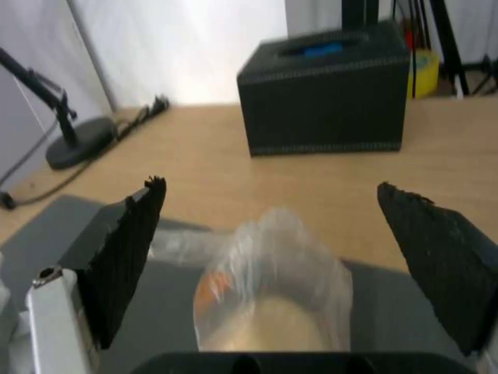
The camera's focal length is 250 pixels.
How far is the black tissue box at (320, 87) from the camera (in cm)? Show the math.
Physical size ≈ 19.3 cm
Endpoints: (238, 90), (407, 85)
Size in the image = √((407 - 238)² + (90 - 85)²) = 169 px
Depth = focal length · physical size / size in the image = 250 · 19.3 / 169 = 28.6 cm
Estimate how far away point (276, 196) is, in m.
0.302
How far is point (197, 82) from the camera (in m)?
0.559
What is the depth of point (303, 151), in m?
0.343
